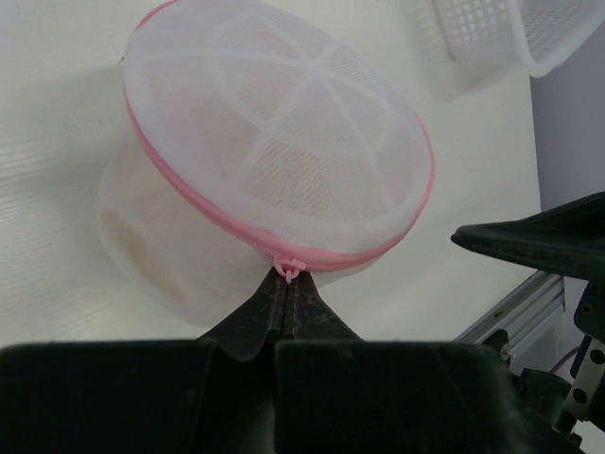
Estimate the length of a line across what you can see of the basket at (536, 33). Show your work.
True span ≈ 15.9 cm
Edges: (446, 38), (587, 38)
Span in pixels = 587 − 446 = 141 px
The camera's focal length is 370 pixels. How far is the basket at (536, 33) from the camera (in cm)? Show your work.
Distance from the camera = focal length × true span / span in pixels = 370 × 15.9 / 141 = 41.7 cm
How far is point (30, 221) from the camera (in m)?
0.24
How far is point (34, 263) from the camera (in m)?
0.25
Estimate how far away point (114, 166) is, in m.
0.26
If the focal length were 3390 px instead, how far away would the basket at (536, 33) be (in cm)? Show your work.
Distance from the camera = focal length × true span / span in pixels = 3390 × 15.9 / 141 = 382.3 cm
